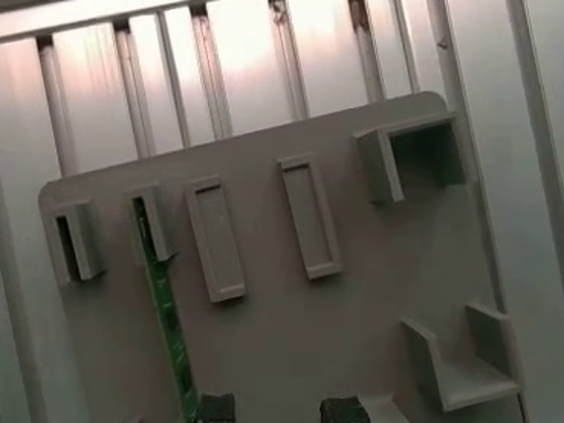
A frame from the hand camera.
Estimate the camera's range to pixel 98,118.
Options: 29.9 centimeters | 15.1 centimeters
29.9 centimeters

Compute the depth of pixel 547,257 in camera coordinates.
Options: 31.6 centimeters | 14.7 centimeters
31.6 centimeters

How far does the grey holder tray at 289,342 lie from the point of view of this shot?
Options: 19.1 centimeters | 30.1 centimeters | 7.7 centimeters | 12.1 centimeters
30.1 centimeters

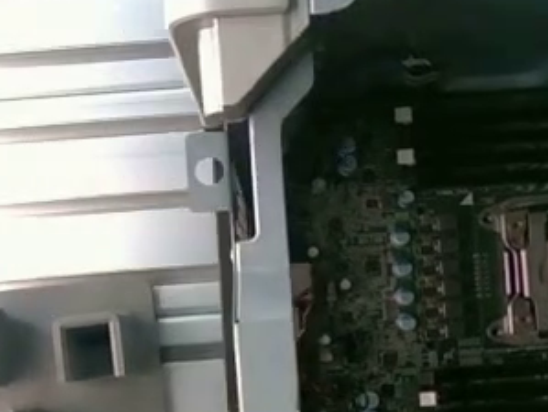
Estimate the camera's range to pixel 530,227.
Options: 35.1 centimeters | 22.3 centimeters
35.1 centimeters

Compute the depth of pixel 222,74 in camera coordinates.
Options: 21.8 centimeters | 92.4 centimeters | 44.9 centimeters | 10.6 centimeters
21.8 centimeters

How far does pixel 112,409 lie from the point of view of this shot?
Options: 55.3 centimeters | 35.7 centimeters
35.7 centimeters

